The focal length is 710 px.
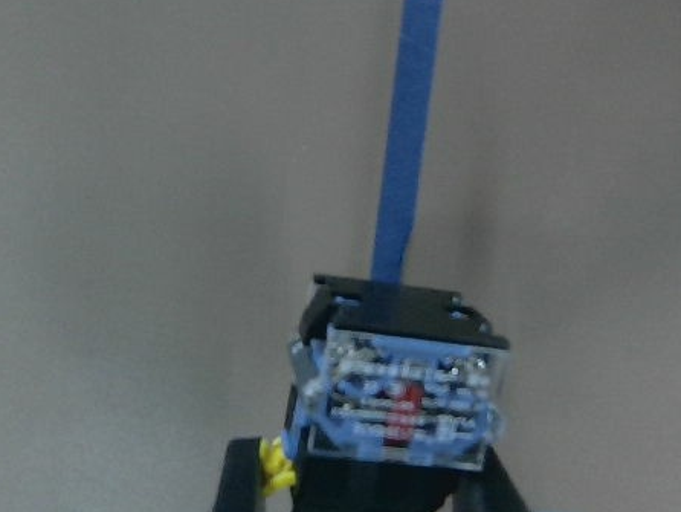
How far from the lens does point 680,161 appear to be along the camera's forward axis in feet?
0.63

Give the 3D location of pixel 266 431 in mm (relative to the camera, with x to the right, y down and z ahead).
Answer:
(-22, 51, 207)

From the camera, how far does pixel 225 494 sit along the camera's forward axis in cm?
12.9

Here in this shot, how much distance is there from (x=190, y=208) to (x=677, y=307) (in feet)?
0.45

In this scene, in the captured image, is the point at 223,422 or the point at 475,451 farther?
the point at 223,422

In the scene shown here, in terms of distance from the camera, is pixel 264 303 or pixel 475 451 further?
pixel 264 303

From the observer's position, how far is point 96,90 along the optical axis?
19.4 centimetres

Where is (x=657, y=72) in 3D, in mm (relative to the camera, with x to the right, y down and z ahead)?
(83, -48, 188)

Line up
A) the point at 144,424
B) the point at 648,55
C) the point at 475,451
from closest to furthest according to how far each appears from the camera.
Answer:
the point at 475,451 < the point at 648,55 < the point at 144,424

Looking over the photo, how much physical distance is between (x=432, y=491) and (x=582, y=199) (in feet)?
0.32

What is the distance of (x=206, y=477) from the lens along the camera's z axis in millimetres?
209

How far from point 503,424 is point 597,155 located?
0.255 ft

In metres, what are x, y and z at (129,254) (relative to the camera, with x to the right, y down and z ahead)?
(-0.060, 0.000, 0.200)

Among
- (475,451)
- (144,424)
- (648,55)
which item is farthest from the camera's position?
(144,424)

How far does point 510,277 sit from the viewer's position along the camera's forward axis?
0.647ft

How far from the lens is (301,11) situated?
0.19 meters

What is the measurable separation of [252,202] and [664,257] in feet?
0.37

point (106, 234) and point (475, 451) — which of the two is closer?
point (475, 451)

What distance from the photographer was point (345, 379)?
0.12 metres

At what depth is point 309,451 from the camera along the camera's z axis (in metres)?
0.13

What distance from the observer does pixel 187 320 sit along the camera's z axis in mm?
202

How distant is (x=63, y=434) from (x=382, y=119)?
0.430ft

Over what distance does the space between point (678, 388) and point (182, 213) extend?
0.14 m
